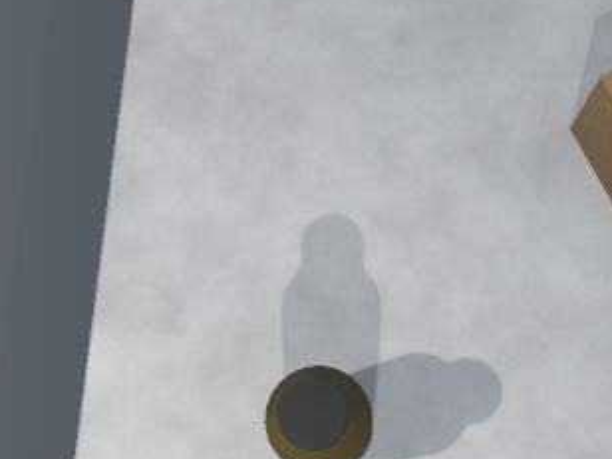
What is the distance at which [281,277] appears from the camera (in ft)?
1.915

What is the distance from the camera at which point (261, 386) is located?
569mm

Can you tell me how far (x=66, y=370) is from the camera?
42.14 inches

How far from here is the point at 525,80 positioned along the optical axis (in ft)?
1.975

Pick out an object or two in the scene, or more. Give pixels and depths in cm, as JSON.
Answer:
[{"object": "bottle", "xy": [318, 420], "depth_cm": 40.7}]

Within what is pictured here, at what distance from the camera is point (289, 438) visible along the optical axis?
40.6 centimetres

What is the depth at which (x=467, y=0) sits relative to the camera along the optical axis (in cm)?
61.7

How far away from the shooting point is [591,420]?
552 millimetres

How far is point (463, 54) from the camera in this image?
60.9 centimetres

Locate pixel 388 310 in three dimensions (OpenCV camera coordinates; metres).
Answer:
(0.049, 0.048, 0.574)
